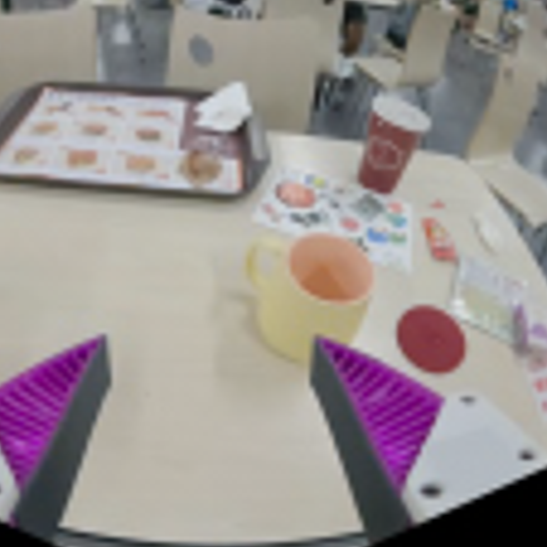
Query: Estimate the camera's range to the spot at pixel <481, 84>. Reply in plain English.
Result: From the lens, the spot at pixel <481, 84> is about 158.5 inches away.
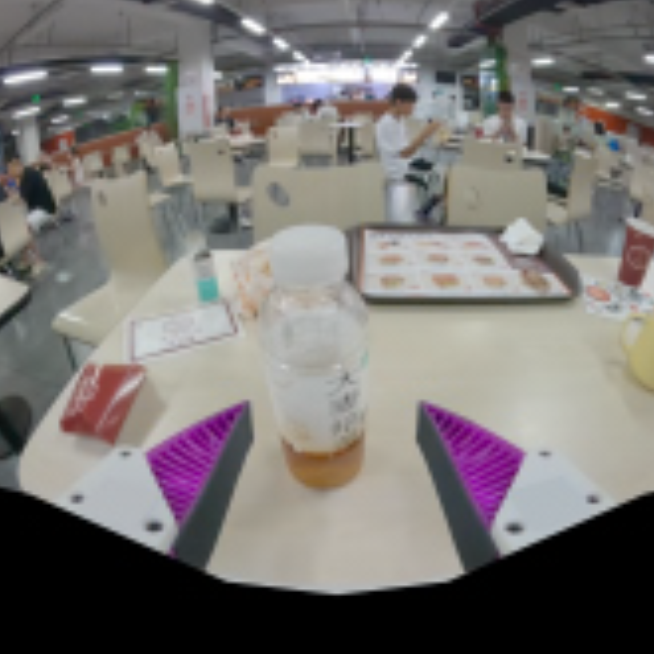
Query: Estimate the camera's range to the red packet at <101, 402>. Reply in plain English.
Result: From the lens, the red packet at <101, 402> is about 11.9 inches away.
